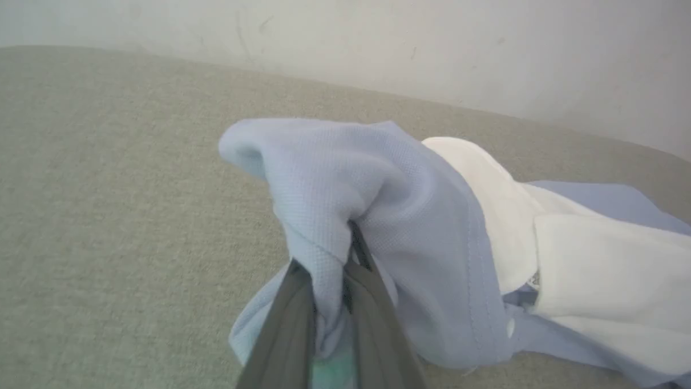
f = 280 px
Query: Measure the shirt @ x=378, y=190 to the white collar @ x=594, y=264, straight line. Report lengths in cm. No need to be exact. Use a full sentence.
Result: The distance separating the shirt @ x=378, y=190 and the white collar @ x=594, y=264 is roughly 14 cm.
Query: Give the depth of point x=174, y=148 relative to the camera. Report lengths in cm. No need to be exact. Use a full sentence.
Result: The estimated depth of point x=174, y=148 from the camera is 20 cm.
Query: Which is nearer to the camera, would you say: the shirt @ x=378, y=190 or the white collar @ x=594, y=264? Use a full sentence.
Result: Out of the shirt @ x=378, y=190 and the white collar @ x=594, y=264, closest to the camera is the shirt.
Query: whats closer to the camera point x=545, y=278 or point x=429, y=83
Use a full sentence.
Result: Between point x=429, y=83 and point x=545, y=278, the nearer to the camera turns out to be point x=545, y=278.
